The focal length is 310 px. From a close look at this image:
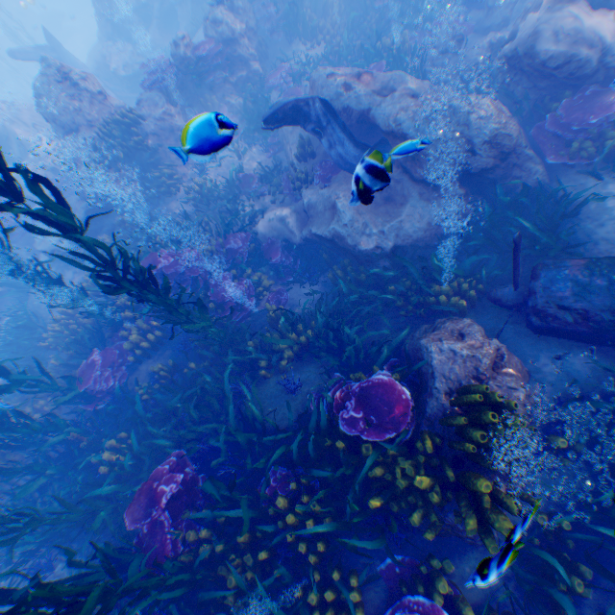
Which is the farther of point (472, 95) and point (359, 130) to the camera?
point (359, 130)

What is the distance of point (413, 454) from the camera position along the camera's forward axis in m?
4.78

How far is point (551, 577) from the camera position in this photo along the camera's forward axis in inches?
153

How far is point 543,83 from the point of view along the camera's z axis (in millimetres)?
7109

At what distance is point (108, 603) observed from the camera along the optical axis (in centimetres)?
336

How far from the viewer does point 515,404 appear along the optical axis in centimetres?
385

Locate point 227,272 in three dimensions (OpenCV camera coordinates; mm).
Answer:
(-2261, -988, 8664)

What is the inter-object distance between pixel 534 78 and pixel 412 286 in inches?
219

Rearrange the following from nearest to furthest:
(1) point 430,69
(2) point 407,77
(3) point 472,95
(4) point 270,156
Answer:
(3) point 472,95 → (2) point 407,77 → (1) point 430,69 → (4) point 270,156

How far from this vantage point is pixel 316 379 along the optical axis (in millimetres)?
6637

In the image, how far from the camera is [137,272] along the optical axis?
200 inches

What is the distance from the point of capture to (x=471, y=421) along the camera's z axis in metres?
4.02

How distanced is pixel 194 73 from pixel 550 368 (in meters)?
13.6

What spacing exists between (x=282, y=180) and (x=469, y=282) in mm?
6995

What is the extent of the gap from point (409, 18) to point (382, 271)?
10558mm

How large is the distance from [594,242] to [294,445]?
6827mm

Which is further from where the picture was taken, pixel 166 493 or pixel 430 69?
pixel 430 69

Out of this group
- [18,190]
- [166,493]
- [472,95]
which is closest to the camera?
[18,190]

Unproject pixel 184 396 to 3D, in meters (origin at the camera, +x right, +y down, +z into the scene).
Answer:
(-2.87, 2.08, 7.20)

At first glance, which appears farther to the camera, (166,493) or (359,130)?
(359,130)

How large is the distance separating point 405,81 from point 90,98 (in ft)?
33.4

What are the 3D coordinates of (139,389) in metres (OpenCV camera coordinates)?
(-4.19, 2.05, 7.68)

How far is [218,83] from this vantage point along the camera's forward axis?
11133mm
